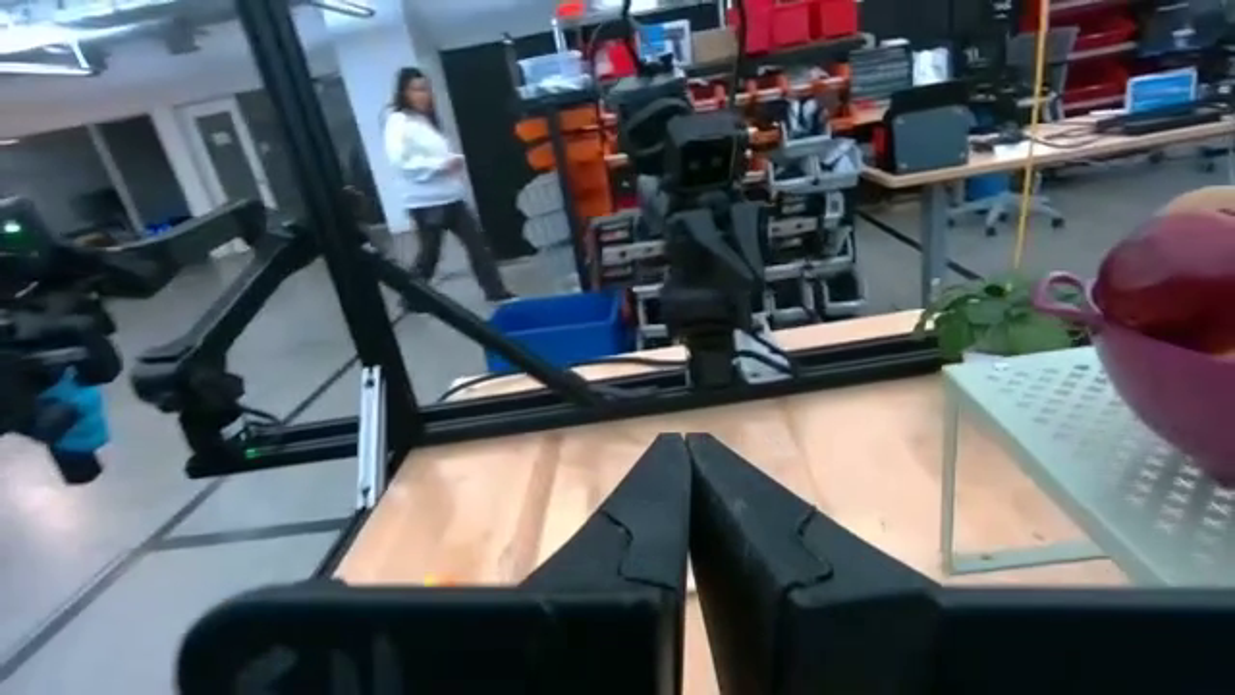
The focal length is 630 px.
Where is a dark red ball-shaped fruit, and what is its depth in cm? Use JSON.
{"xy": [1164, 288], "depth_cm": 21.4}
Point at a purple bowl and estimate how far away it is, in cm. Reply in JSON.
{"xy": [1172, 383], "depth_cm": 21.4}
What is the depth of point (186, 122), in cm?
419.8
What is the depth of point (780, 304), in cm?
234.7
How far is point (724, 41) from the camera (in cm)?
202.1
